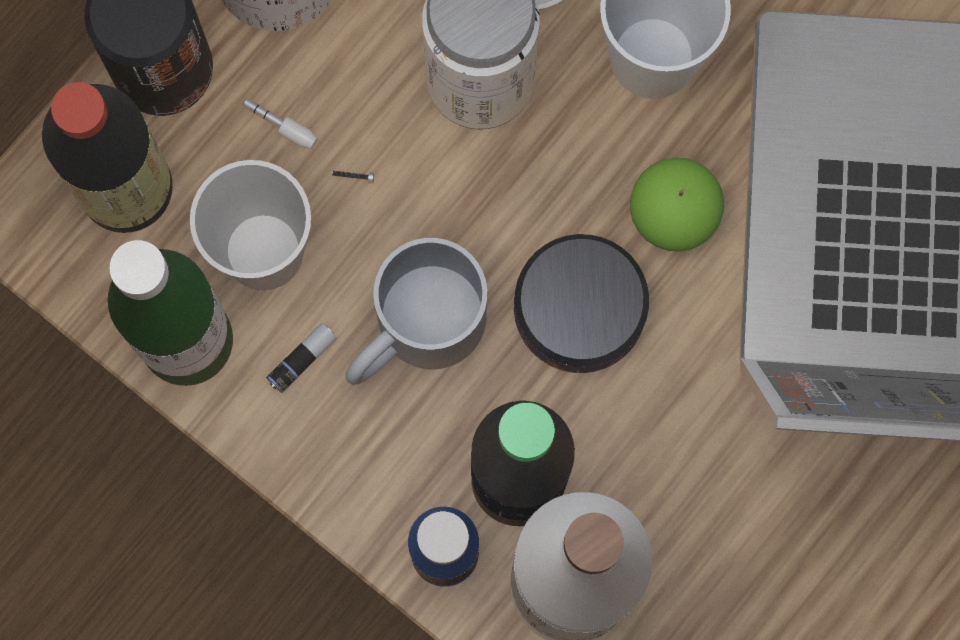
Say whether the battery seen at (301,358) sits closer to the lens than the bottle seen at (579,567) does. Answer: no
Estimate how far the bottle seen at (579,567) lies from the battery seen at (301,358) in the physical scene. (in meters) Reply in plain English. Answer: My estimate is 0.36 m.
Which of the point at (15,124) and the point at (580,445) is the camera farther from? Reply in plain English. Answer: The point at (15,124) is the farther one.
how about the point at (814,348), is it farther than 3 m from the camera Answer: no
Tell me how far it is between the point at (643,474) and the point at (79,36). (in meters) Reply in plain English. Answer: They're about 1.00 m apart.
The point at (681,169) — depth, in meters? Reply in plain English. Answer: 1.51 m.
